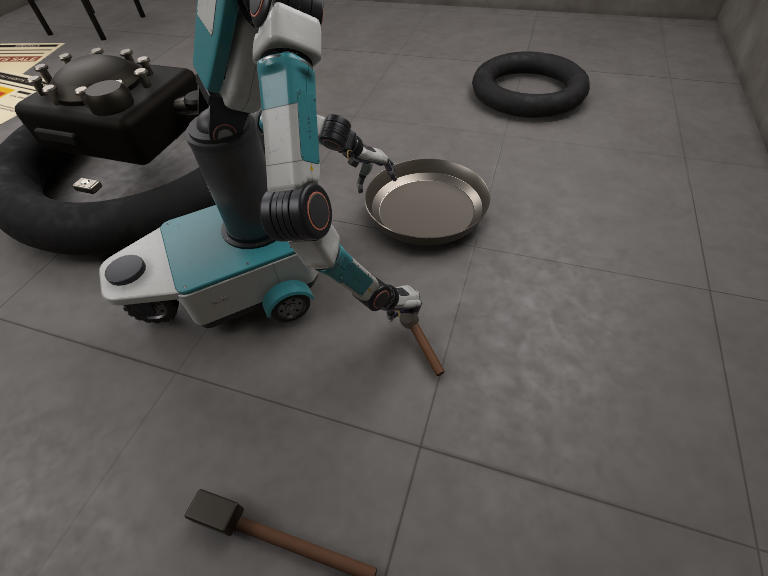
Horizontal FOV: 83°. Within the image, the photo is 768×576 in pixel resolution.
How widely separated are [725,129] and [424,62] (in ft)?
4.748

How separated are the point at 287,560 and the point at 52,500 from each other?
57.9 centimetres

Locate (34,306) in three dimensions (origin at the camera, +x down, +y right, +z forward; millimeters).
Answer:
(59, -1115, 1385)

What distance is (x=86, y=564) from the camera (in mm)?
917

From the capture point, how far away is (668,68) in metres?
2.190

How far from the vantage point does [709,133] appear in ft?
5.937

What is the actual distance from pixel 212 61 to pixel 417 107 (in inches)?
54.62

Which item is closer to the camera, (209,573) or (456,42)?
(209,573)

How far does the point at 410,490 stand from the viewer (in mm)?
978

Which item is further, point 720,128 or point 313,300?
point 720,128

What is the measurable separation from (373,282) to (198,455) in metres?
0.606

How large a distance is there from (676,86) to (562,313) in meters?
1.576

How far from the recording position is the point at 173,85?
156.6 centimetres

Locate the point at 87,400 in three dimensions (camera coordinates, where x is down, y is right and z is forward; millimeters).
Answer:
(301, -794, 1163)

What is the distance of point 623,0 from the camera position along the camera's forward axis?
2597 millimetres

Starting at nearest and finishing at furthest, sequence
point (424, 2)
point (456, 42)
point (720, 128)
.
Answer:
1. point (720, 128)
2. point (456, 42)
3. point (424, 2)

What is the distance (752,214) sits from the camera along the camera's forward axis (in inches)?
58.65

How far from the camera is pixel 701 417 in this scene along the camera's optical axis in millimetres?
1051

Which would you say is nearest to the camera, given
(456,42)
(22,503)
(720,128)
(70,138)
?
(22,503)

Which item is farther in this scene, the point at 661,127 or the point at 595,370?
the point at 661,127

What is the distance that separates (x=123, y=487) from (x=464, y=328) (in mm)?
940

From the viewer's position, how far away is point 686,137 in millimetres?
1800

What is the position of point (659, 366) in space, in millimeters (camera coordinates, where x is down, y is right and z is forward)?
(207, 725, 1143)
